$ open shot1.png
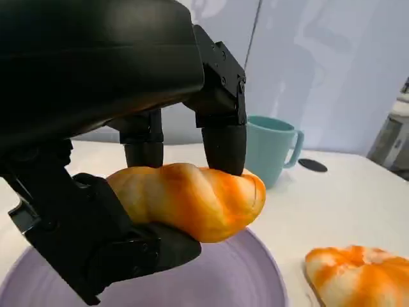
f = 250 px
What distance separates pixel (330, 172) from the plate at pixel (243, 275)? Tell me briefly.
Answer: Looks like 33.0 centimetres.
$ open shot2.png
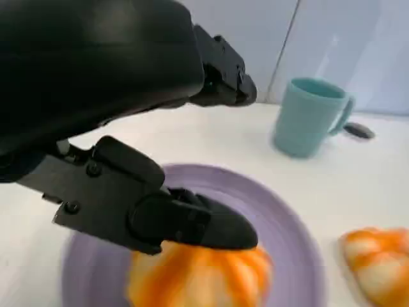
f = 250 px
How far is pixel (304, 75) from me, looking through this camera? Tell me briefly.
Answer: 44.0 centimetres, roughly.
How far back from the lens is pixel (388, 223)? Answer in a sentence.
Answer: Its depth is about 26.0 centimetres.
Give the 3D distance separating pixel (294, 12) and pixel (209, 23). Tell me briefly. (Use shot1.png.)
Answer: Somewhere around 14.2 centimetres.
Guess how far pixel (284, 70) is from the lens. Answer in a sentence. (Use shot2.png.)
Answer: The camera is 43.1 centimetres from pixel (284, 70).
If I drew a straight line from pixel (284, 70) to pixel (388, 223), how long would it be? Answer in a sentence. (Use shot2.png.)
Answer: My estimate is 28.2 centimetres.
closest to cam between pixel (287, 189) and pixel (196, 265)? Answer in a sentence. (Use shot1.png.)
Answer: It's pixel (196, 265).
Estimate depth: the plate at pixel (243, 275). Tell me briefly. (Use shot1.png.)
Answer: Maybe 20.5 centimetres.
